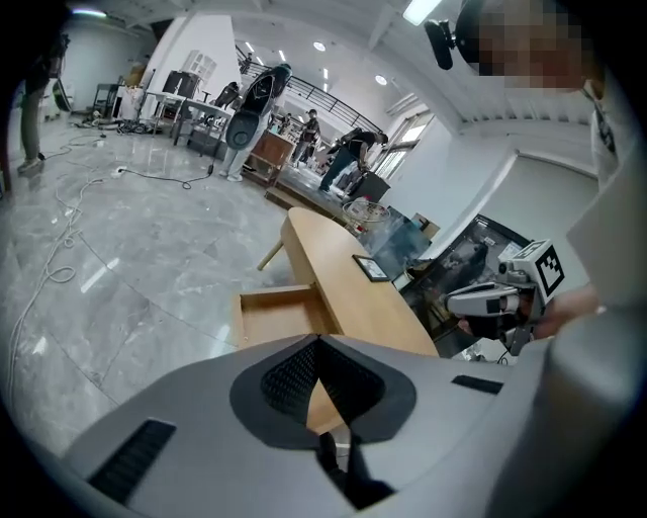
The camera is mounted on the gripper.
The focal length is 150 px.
### What's the depth to the drawer seen at x=274, y=316? Roughly is fine. Write numbers in words.
forty centimetres

### Any idea how far the drawer seen at x=274, y=316 is from the surface at x=273, y=140? Roughly is fine. Write numbers in words.
two hundred twenty-two centimetres

### Is distance camera to the surface at x=401, y=183 smaller than 400 centimetres? Reply YES or NO.
YES

### distance camera the surface at x=273, y=140
Roughly is fine. Write numbers in words.
one hundred sixty-nine centimetres

### Depth reading at the surface at x=391, y=238? Roughly is fine. Write numbers in words.
one hundred fifty-seven centimetres

